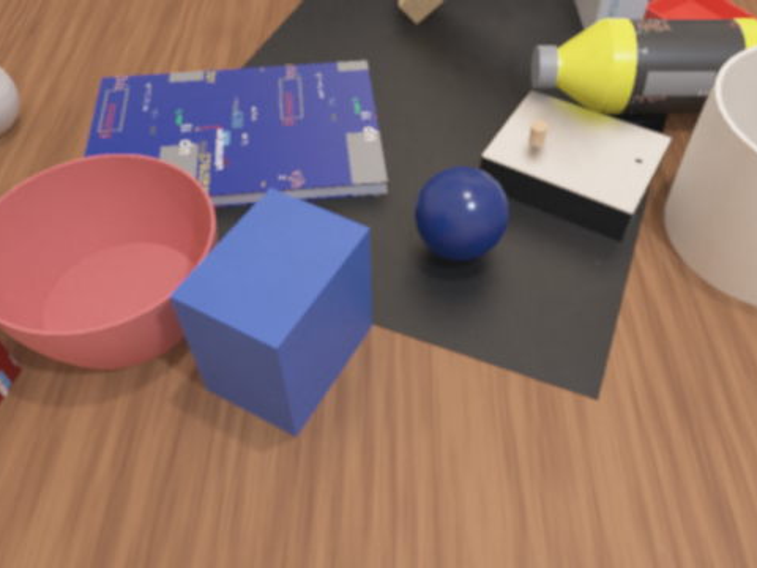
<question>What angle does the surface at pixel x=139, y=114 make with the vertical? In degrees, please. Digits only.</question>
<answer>90</answer>
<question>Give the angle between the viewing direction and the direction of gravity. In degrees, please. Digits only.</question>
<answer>38</answer>
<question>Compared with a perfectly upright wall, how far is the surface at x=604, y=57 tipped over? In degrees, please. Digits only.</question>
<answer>37</answer>
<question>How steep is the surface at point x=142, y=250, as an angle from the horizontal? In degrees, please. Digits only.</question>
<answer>3</answer>
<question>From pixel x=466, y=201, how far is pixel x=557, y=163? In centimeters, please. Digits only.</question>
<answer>9.5</answer>
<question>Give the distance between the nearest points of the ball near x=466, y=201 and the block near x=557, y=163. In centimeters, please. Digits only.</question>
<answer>2.8</answer>
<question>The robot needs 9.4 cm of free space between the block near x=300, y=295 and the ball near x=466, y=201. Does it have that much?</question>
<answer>No.</answer>
